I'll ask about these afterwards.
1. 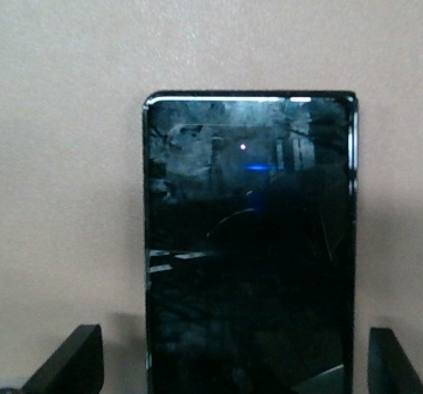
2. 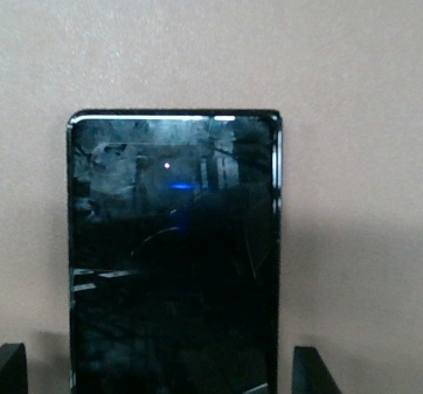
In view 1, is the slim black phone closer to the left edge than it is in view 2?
no
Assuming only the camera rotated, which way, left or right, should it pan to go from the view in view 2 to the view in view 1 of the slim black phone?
left
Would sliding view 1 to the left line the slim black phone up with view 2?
yes
